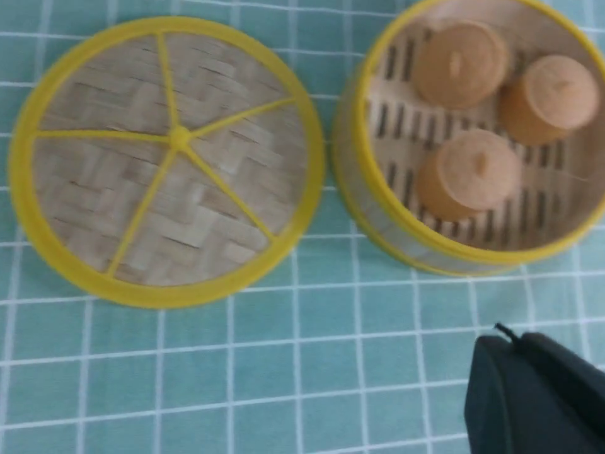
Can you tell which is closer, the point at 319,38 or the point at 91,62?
the point at 91,62

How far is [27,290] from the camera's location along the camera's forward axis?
0.381 meters

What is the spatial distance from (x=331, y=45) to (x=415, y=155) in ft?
0.398

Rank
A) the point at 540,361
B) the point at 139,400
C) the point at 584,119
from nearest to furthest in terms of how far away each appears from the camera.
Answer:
1. the point at 540,361
2. the point at 139,400
3. the point at 584,119

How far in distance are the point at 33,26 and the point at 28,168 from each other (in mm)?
120

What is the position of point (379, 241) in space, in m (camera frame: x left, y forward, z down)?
(-0.059, 0.438, 0.011)

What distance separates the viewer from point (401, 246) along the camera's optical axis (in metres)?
0.426

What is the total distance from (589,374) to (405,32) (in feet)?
1.252

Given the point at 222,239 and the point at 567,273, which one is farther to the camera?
the point at 567,273

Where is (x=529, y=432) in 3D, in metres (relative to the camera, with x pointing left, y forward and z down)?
(-0.033, 0.085, 0.030)

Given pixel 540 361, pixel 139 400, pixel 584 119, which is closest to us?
pixel 540 361

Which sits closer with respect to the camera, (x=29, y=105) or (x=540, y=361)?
(x=540, y=361)

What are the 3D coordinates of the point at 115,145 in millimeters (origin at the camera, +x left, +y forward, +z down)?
(129, 389, -56)

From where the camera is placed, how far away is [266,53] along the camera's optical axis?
0.446 meters

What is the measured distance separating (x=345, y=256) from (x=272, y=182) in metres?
0.082

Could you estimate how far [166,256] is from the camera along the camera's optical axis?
0.386 m

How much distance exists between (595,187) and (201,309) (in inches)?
12.34

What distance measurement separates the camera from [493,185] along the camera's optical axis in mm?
399

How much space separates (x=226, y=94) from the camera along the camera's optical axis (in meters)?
0.417

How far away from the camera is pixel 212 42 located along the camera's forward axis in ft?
1.421

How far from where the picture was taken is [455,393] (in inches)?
17.04

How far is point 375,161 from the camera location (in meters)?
0.430

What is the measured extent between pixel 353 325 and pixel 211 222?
0.434 ft
